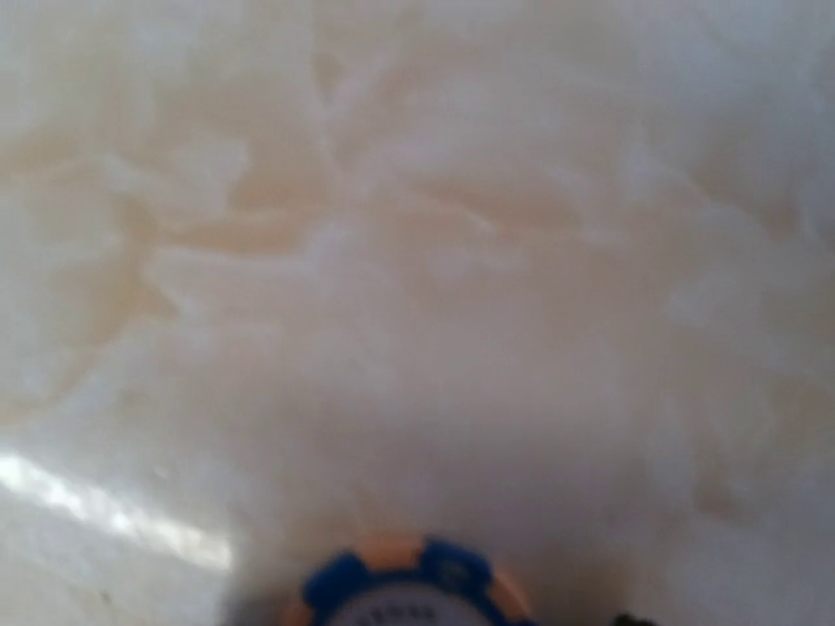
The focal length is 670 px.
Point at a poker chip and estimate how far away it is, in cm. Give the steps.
Pixel: (393, 581)
Edge pixels: (305, 581), (512, 581)
Size in pixels = 512 - 305 = 207 px
Physical size ≈ 3.1 cm
Distance = focal length · physical size / size in pixels = 670 · 3.1 / 207 = 10.0 cm
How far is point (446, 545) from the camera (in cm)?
9.4
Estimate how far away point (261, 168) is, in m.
0.093
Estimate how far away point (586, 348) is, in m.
0.093
